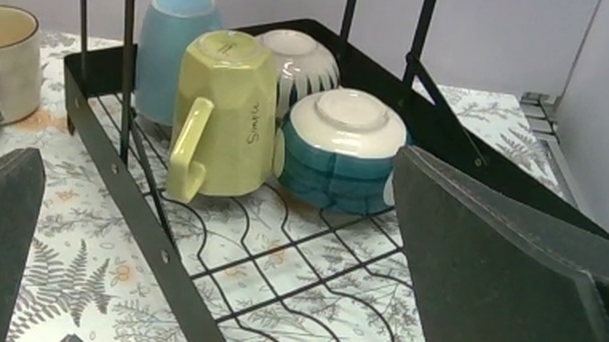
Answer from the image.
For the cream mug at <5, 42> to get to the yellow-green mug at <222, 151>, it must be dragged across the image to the right.
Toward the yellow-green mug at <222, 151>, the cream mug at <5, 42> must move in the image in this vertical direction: down.
